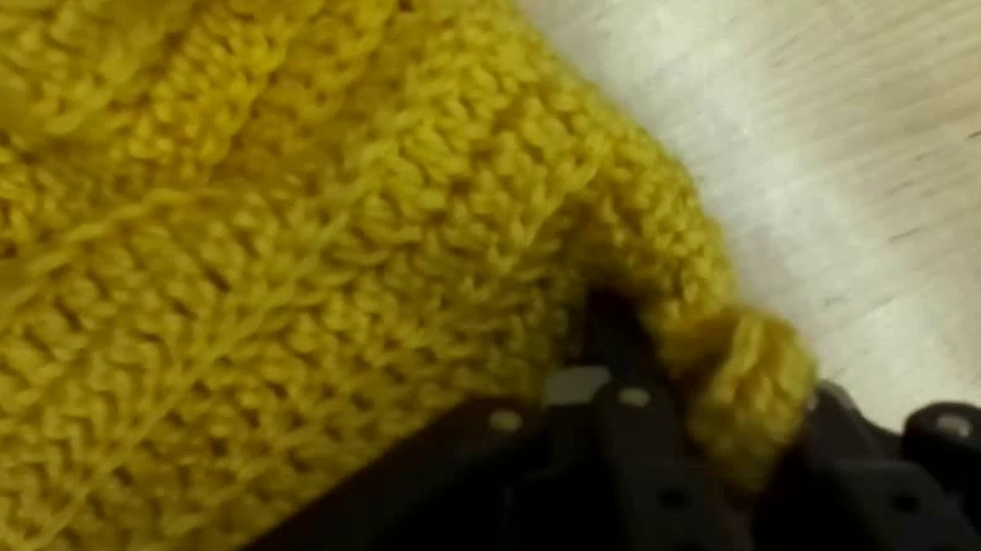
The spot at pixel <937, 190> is 0 millimeters above the tabletop.
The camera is 186 millimeters above the tabletop.
